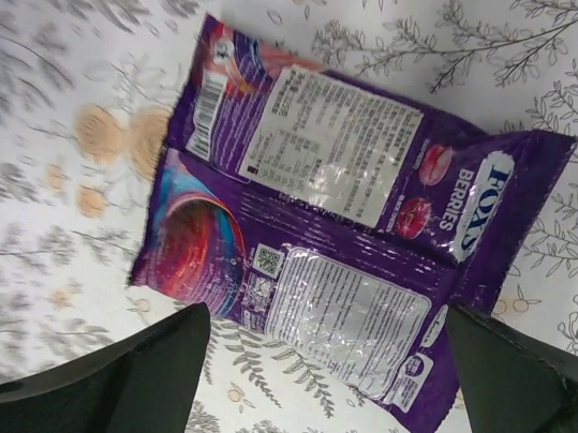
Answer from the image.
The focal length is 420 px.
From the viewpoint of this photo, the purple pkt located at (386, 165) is 0.160 meters away.
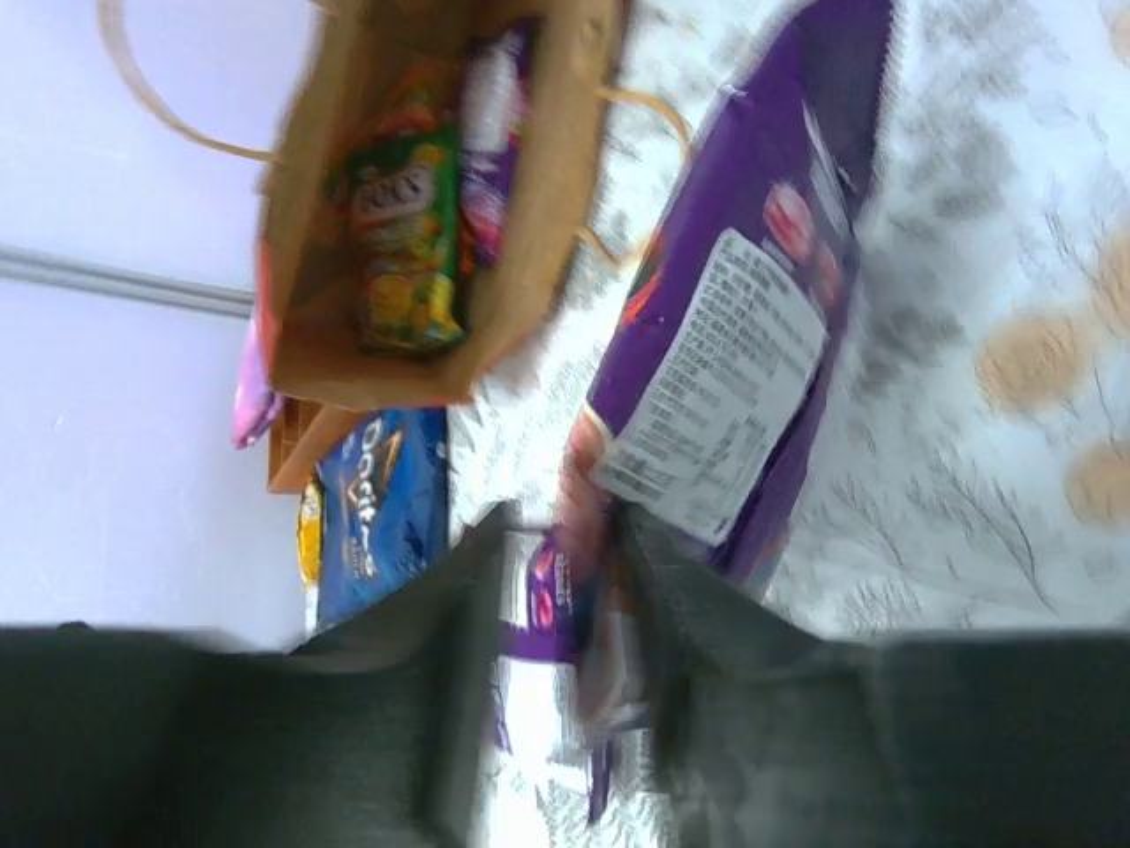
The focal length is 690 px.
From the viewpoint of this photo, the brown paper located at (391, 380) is 0.414 meters away.
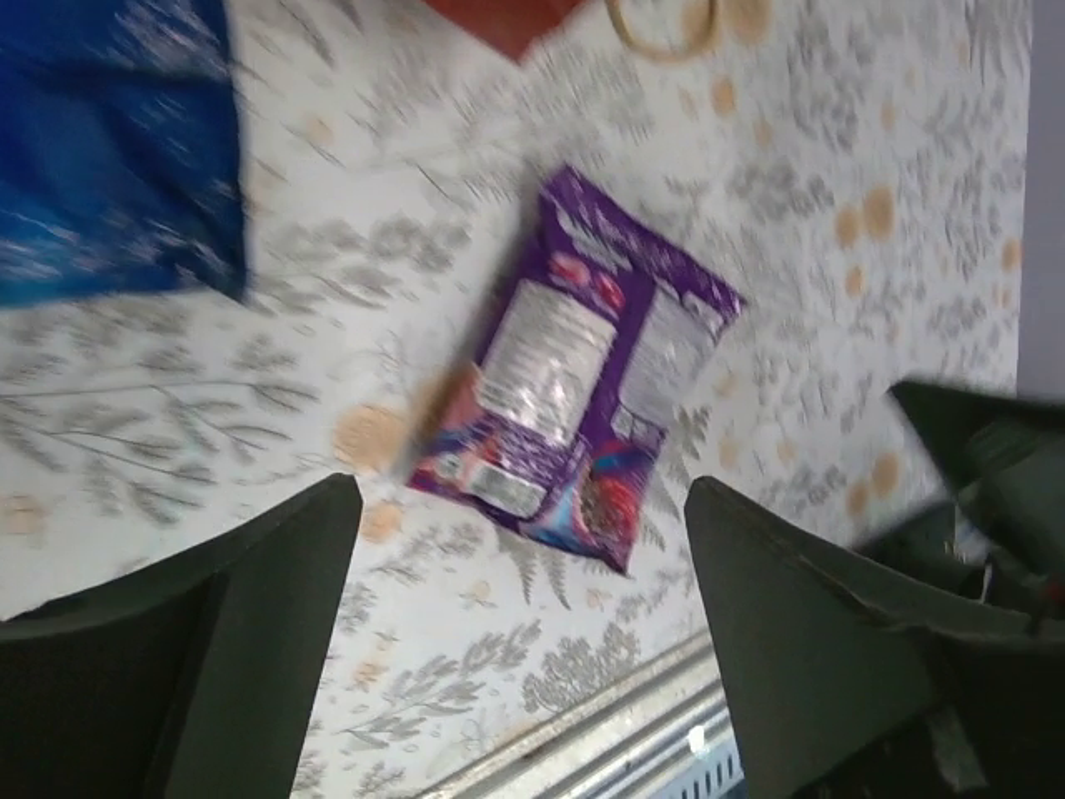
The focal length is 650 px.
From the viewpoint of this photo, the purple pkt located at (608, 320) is 0.300 meters away.
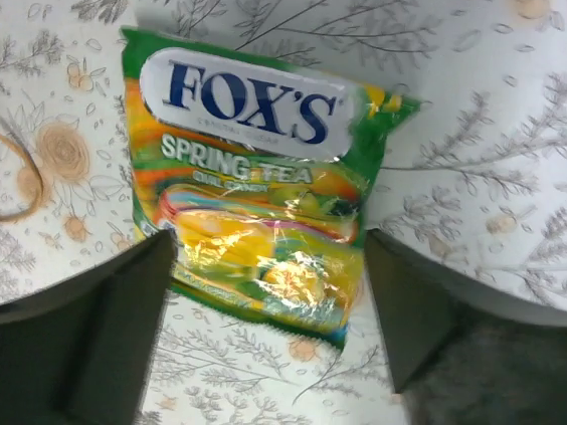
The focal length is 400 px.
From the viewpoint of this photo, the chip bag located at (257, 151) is 0.168 meters away.
